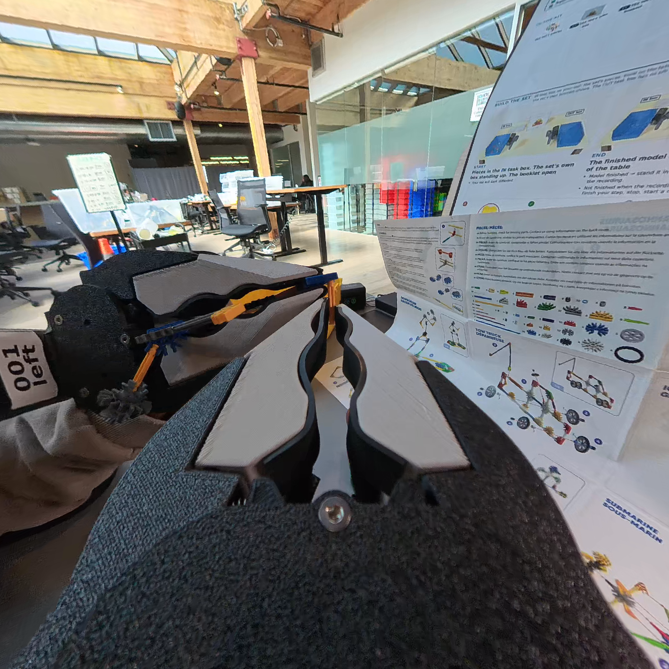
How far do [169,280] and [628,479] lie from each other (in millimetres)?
445

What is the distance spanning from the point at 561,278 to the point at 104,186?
7.955 feet

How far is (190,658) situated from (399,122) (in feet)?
17.648

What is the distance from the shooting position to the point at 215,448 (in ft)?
0.221

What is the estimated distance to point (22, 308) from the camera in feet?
9.945

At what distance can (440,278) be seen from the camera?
41.5 cm

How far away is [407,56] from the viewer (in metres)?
3.782

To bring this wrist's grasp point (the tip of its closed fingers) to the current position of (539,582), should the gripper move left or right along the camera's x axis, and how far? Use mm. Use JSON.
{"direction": "right", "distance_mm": 32}

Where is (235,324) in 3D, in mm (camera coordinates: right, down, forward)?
(-53, -5, 148)

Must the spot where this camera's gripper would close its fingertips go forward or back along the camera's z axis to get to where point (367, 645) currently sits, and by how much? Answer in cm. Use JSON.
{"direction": "back", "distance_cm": 11.5}

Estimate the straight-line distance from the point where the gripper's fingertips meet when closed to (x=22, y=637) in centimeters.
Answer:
36.3

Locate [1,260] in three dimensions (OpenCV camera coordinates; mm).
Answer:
(-3513, -781, 2962)

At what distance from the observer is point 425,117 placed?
3.877 metres

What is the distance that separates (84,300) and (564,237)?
39.7 centimetres

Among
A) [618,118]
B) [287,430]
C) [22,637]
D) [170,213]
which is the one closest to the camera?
[287,430]

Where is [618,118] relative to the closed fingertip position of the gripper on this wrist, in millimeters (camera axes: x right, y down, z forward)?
(290, -206, 134)

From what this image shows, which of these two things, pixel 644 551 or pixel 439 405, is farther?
pixel 644 551

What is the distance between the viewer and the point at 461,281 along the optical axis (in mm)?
384

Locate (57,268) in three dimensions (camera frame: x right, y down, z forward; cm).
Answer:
(-445.2, -106.7, 451.4)

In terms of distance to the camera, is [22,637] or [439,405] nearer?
[439,405]

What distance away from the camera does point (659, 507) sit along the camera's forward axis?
26.4 centimetres

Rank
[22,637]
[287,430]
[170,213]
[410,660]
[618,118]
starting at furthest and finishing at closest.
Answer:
[170,213], [618,118], [22,637], [287,430], [410,660]

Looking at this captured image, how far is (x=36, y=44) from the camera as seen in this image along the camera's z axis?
469.3 centimetres

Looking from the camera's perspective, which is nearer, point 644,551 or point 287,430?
point 287,430

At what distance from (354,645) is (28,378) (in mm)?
192

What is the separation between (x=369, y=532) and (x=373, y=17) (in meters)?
5.986

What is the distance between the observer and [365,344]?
4.07 inches
